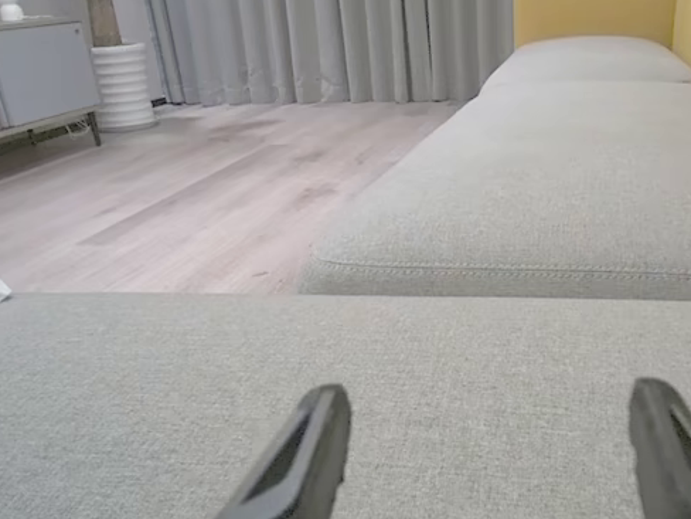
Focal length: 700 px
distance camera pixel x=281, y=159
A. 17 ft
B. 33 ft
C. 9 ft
C. 9 ft
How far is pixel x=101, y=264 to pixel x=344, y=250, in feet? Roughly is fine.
4 ft.
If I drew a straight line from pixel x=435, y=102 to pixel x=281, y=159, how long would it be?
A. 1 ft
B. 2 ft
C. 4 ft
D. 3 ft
C. 4 ft
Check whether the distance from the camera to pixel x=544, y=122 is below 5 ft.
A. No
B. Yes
B. Yes
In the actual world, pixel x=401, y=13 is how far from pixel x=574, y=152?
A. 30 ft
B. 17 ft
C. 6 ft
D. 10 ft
D. 10 ft
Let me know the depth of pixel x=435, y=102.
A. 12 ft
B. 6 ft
A. 12 ft
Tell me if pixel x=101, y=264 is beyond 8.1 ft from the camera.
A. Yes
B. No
B. No
